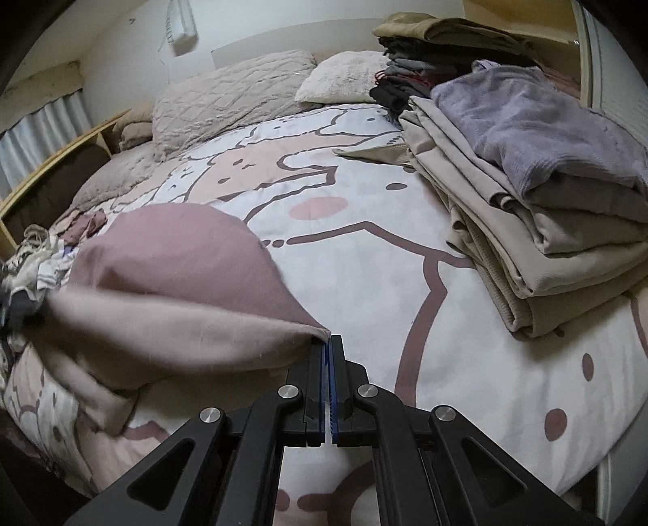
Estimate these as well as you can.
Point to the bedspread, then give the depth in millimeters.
(364, 266), 190mm
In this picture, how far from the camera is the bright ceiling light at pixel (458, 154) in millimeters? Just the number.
No bright ceiling light in view
